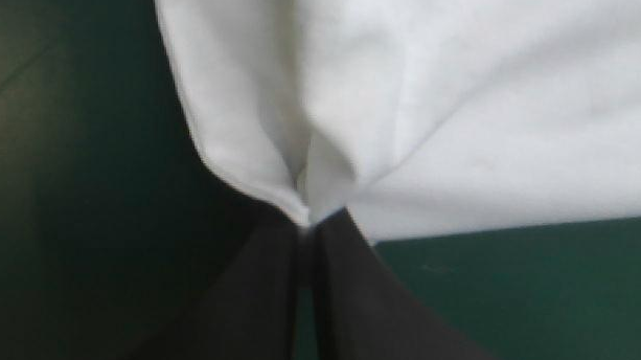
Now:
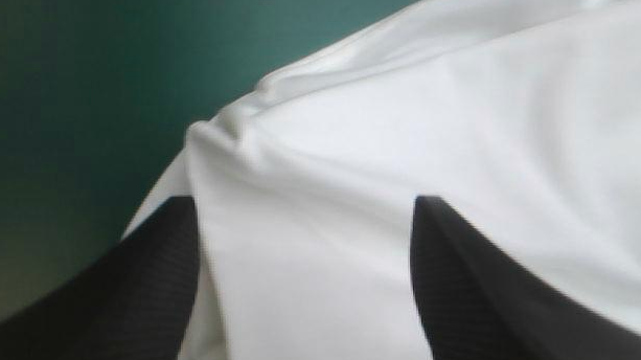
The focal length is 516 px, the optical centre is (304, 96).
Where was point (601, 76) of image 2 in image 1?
out of view
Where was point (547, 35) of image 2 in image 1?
out of view
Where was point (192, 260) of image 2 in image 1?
on the gripper
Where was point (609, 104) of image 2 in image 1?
out of view
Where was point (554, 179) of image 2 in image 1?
out of view
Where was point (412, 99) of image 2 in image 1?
out of view
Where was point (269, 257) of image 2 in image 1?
out of view
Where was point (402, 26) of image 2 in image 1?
out of view
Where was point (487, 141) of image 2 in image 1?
out of view
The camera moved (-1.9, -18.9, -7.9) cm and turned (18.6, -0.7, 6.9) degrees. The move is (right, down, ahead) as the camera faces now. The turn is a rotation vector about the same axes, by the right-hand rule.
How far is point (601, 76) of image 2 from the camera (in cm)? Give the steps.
Match in image 1: out of view, so can't triangulate
Depth by eye ≈ 25.0 cm
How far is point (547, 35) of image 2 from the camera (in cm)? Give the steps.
Match in image 1: out of view, so can't triangulate
Depth by eye ≈ 25.0 cm
